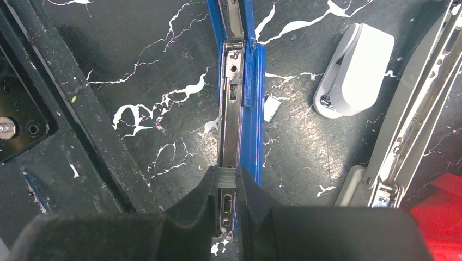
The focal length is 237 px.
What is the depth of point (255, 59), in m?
0.170
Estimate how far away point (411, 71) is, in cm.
16.2
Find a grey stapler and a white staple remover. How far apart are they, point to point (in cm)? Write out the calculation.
Grey stapler: at (414, 109), depth ≈ 15.9 cm
White staple remover: at (354, 71), depth ≈ 14.0 cm
Offset in the image plane ≈ 5.5 cm
Depth offset = 15.9 − 14.0 = 1.9 cm
Distance = √(offset in the image plane² + depth offset²) = √(5.5² + 1.9²) = 5.8 cm
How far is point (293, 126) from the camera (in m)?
0.189
